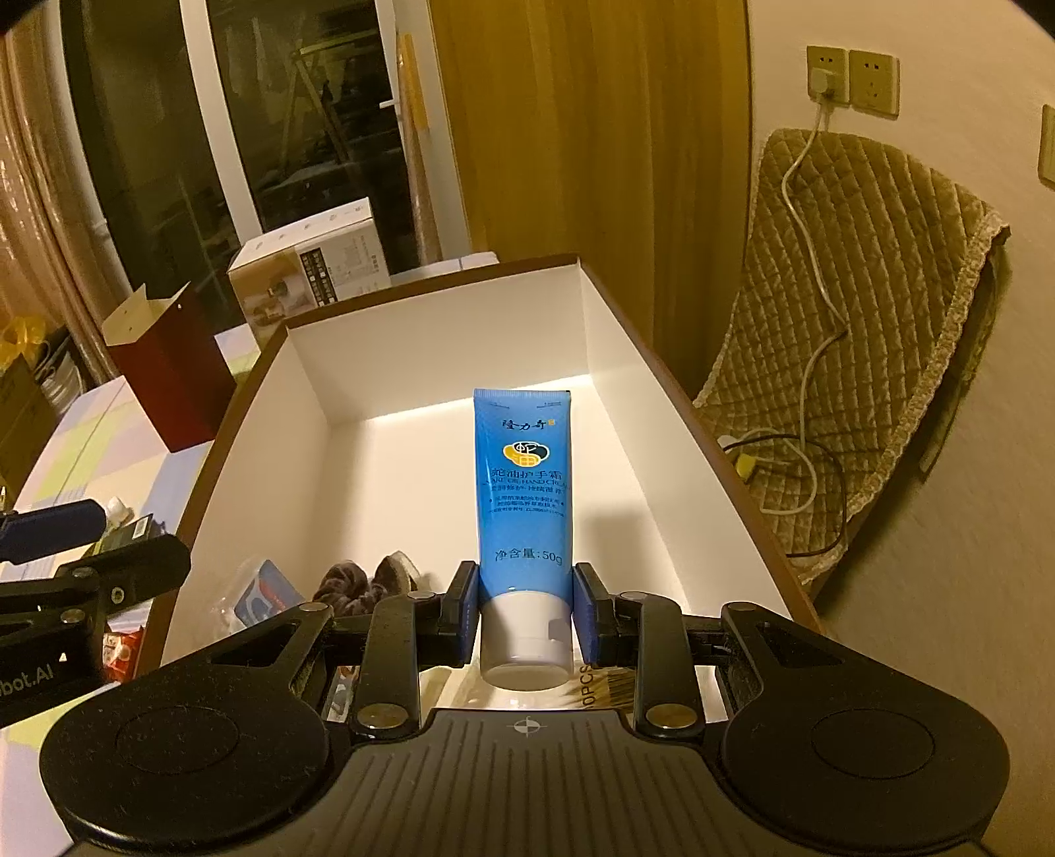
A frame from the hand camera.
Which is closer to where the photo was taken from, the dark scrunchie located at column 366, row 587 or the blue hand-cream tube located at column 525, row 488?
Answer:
blue hand-cream tube
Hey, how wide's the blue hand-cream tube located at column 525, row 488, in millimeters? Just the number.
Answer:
28
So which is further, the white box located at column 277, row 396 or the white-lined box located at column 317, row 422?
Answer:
white-lined box
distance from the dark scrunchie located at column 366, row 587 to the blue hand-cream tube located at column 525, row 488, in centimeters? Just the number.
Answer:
16.4
